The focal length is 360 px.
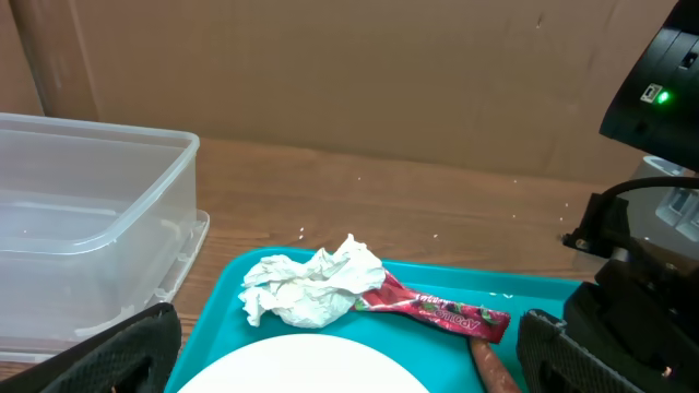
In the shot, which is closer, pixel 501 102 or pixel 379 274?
pixel 379 274

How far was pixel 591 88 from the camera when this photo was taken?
55.4 cm

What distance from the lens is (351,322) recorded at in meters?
0.30

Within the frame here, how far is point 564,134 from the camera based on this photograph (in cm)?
59.2

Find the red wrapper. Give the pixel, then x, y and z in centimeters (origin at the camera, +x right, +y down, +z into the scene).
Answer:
(438, 311), at (7.2, 9.3, 29.0)

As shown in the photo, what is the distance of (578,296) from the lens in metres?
0.19

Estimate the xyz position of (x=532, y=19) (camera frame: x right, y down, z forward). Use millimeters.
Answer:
(262, -258, 508)

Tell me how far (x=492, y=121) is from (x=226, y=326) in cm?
50.5

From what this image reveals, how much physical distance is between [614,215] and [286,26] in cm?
48.0

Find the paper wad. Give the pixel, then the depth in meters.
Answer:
(311, 286), 0.276 meters

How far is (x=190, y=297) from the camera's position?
1.007ft

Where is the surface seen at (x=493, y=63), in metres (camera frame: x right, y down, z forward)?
(0.217, -0.205, 0.540)

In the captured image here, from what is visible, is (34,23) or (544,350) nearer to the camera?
(544,350)

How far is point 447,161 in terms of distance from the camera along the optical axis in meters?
0.62

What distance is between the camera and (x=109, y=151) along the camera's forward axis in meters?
0.36

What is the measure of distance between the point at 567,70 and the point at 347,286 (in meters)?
0.51

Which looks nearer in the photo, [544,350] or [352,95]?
[544,350]

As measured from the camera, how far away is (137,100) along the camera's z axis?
0.59 m

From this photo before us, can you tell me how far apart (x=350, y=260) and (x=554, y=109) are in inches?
18.95
